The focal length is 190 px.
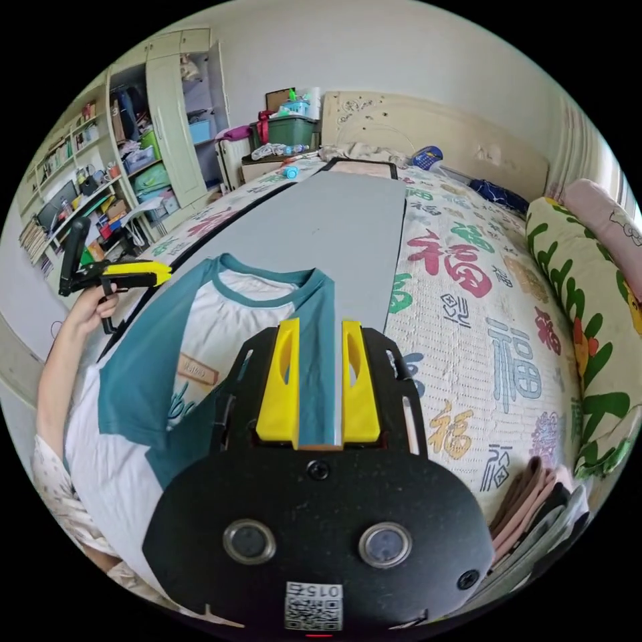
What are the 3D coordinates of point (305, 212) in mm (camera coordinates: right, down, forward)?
(-38, -328, 495)

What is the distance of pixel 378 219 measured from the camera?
0.46m

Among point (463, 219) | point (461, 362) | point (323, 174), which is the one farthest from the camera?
point (323, 174)

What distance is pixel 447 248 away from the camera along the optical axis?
0.39 meters

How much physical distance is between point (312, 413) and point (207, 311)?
23.8cm

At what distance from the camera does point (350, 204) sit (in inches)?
20.85

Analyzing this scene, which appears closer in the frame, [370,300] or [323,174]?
[370,300]

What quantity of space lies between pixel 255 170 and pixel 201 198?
3.744ft

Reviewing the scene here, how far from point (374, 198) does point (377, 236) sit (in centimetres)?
28.7

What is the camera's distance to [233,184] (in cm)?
164.5

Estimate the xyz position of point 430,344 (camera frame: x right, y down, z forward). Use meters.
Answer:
(0.164, 0.027, 0.250)

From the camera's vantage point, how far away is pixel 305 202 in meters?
0.55

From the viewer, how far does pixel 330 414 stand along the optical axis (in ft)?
0.63

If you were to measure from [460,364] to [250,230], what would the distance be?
0.55 m

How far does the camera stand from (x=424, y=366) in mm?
233

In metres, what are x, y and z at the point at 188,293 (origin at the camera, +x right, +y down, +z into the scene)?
(-0.246, -0.061, 0.306)

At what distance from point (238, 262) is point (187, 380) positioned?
246mm

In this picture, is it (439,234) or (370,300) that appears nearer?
(370,300)

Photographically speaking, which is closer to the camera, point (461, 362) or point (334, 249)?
point (461, 362)

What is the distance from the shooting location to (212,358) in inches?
9.53

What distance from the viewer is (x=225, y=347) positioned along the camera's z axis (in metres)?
0.25

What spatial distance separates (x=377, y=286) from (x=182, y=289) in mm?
364

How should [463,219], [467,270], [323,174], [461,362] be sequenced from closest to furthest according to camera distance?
[461,362]
[467,270]
[463,219]
[323,174]
